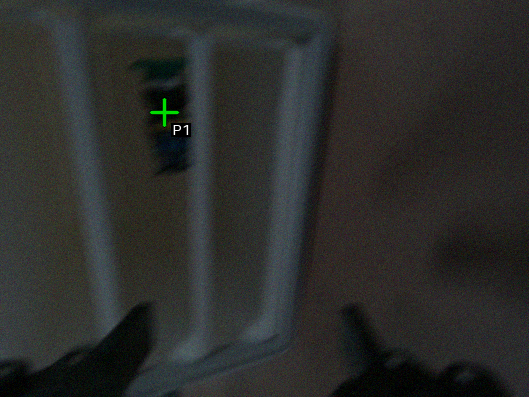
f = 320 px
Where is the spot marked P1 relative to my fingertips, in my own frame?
Left 6.1 centimeters, up 11.9 centimeters and forward 6.8 centimeters
